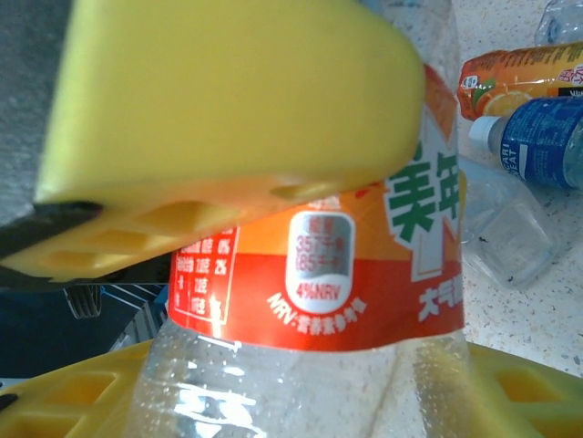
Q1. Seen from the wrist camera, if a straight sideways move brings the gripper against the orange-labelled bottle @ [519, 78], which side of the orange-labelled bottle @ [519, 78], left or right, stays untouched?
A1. right

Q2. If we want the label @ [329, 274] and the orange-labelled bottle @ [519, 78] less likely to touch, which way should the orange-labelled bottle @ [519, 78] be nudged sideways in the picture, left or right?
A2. right

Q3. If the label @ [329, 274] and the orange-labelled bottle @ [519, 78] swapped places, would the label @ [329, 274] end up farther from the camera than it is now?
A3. yes

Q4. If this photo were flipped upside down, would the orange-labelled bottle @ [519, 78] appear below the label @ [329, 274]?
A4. yes

